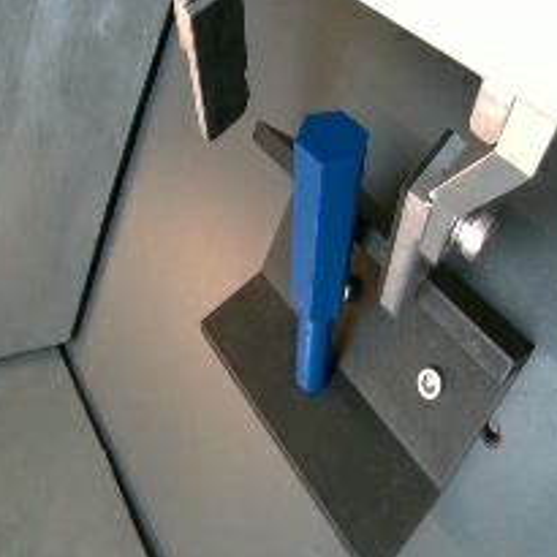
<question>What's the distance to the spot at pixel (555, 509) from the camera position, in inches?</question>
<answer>It's roughly 6.1 in from the lens.</answer>
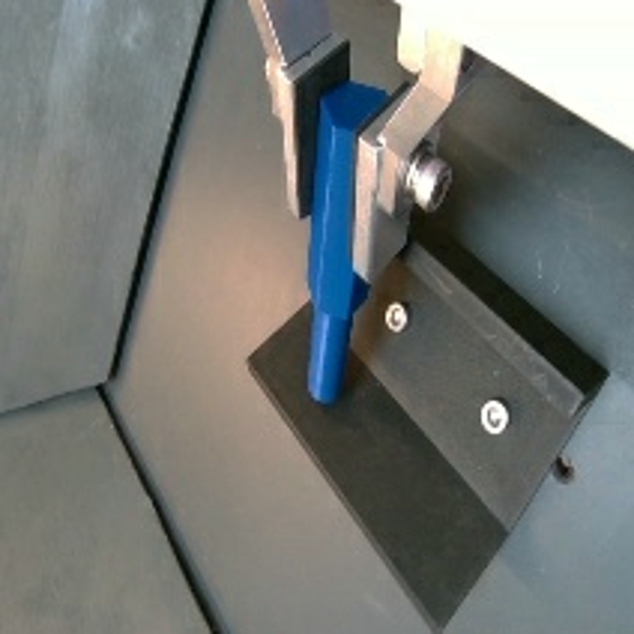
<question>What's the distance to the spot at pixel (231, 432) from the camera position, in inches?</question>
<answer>It's roughly 11.4 in from the lens.</answer>
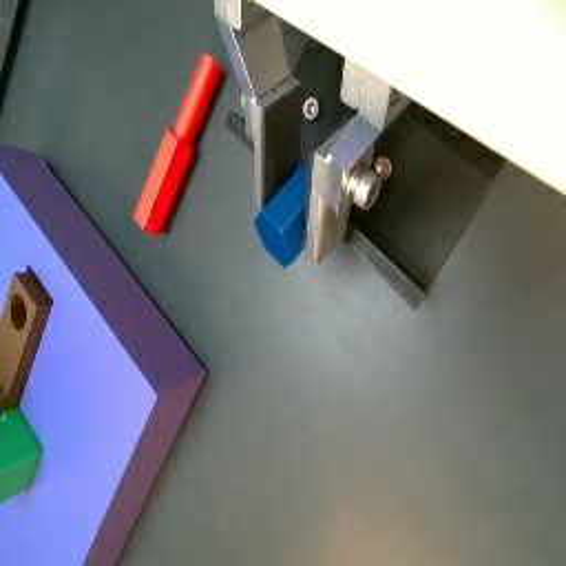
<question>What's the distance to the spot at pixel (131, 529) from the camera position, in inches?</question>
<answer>It's roughly 11.3 in from the lens.</answer>
